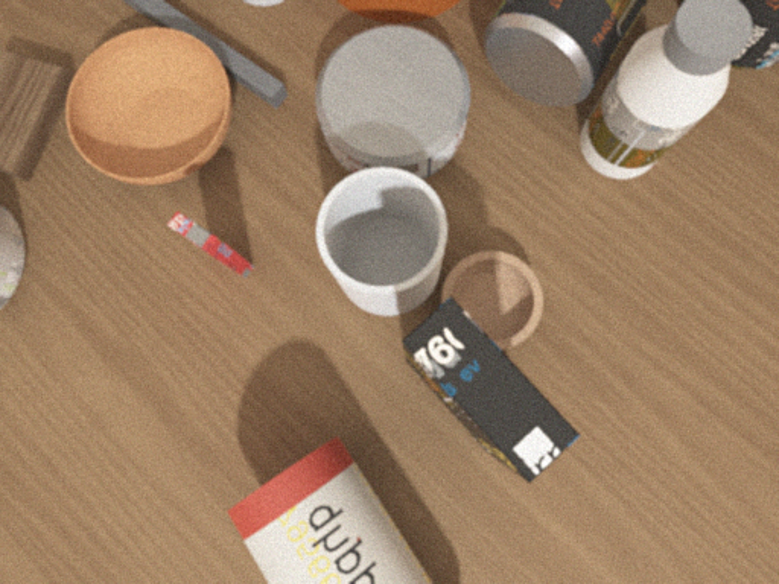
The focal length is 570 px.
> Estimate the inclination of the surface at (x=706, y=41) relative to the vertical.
90°.
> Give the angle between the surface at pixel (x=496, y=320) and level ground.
0°.
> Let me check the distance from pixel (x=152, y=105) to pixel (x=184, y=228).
12.5 cm.
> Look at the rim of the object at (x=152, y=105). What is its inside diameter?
9.1 cm.
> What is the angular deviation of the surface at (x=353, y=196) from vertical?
0°.
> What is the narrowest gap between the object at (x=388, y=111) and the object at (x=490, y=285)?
5.5 cm.
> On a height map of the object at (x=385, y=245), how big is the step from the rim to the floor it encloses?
6.4 cm.
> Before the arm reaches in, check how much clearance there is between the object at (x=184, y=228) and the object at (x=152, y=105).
3.7 cm.
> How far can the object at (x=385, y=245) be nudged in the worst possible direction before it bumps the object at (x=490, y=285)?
0.5 cm.
